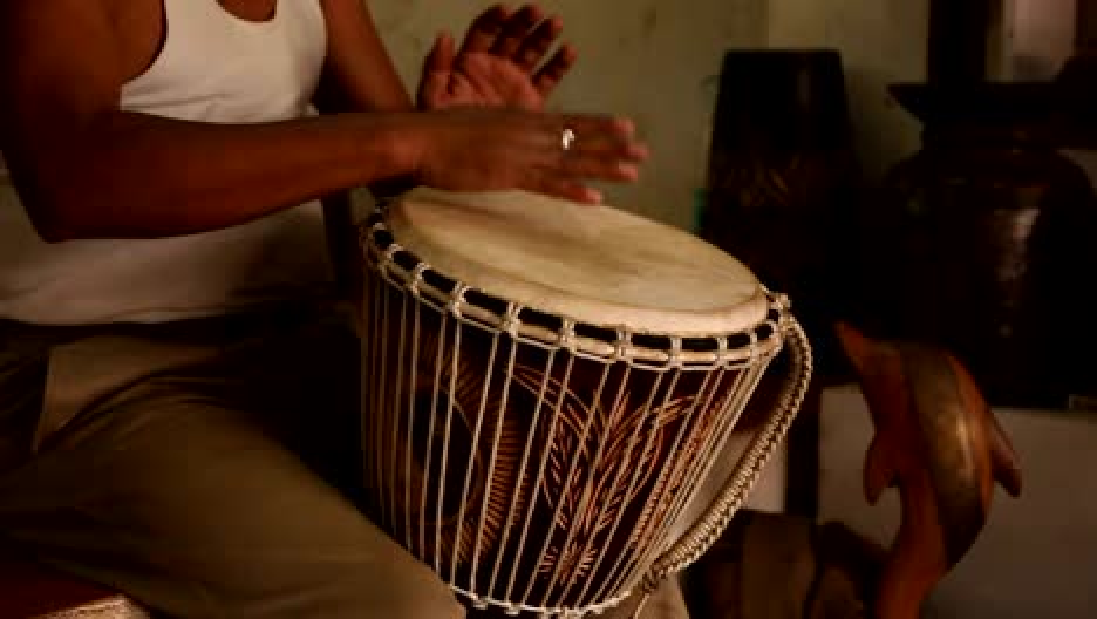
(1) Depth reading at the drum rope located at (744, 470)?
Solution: It's roughly 1.88 metres from the lens.
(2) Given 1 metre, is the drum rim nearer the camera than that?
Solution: No
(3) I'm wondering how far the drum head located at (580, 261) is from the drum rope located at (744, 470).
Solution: Just about 0.25 metres.
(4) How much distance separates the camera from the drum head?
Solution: 1.76 metres from the camera.
